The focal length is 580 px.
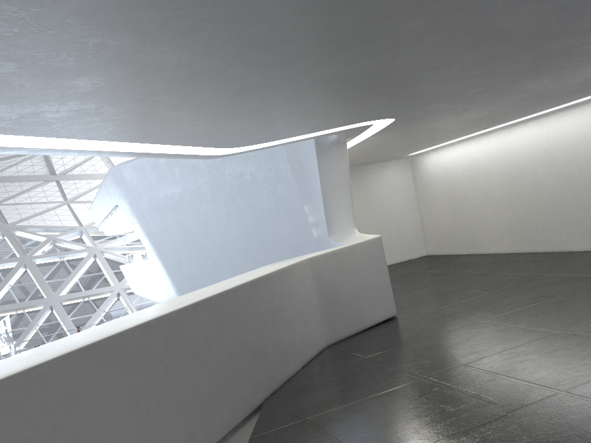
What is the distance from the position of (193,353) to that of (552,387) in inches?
161

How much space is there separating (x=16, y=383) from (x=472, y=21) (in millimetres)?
5096

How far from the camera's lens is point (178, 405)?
638cm

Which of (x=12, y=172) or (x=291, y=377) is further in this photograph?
(x=12, y=172)

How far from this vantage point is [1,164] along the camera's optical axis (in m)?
48.5

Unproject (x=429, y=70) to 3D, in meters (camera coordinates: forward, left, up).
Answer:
(7.31, -1.69, 1.90)

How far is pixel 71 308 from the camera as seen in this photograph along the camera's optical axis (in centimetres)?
4614

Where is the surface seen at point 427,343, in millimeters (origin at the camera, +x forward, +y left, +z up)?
(9384, -2146, -1980)

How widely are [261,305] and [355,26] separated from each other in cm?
481

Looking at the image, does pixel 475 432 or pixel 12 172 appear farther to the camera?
pixel 12 172

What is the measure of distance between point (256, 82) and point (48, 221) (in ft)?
155

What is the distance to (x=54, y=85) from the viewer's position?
180 inches

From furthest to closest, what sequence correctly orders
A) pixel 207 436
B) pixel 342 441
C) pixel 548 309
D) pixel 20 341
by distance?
pixel 20 341
pixel 548 309
pixel 207 436
pixel 342 441

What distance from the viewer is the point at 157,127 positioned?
22.3 feet

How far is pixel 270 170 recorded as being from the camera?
1698 cm

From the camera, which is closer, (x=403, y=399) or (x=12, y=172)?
(x=403, y=399)

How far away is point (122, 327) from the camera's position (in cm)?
601

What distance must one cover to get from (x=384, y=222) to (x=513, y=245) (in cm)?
515

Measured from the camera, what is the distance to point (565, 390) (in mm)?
6208

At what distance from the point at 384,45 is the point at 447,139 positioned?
12601mm

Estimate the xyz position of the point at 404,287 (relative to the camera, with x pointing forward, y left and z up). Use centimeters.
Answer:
(1563, -294, -178)

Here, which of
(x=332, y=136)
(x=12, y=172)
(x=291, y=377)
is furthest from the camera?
(x=12, y=172)

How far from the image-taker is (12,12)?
3.23 meters
